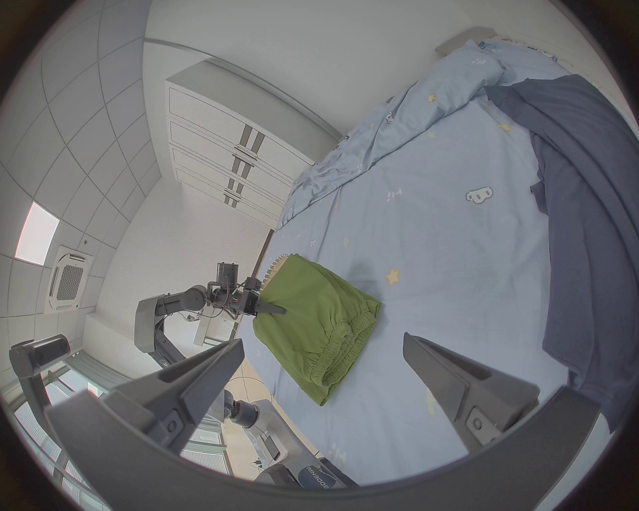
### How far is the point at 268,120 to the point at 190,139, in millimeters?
approx 894 millimeters

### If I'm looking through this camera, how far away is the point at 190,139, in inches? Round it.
50 inches.

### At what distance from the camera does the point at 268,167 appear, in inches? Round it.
Estimated at 59 inches.

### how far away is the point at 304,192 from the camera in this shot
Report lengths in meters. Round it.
I'd say 1.01 meters.

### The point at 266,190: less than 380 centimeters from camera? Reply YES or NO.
YES

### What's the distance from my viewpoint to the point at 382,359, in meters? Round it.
It's roughly 0.28 meters from the lens.

